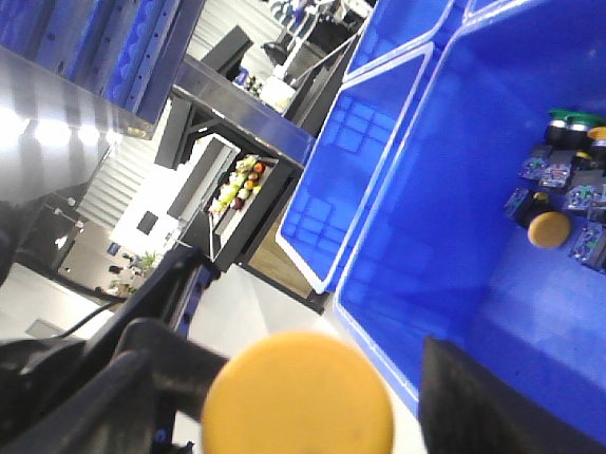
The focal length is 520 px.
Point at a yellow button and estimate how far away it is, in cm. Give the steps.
Position in the image: (298, 417)
Edges: (202, 419), (392, 419)
Size in the image = 392 - 202 = 190 px
True size: about 3.6 cm
Depth = focal length * true size / size in the image = 520 * 3.6 / 190 = 9.9 cm
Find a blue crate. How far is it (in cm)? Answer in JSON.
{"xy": [376, 105], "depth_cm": 95.9}
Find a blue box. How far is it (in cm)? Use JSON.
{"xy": [399, 25], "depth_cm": 96.7}
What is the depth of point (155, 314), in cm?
20.9
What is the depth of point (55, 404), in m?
0.172
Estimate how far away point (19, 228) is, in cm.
18.6
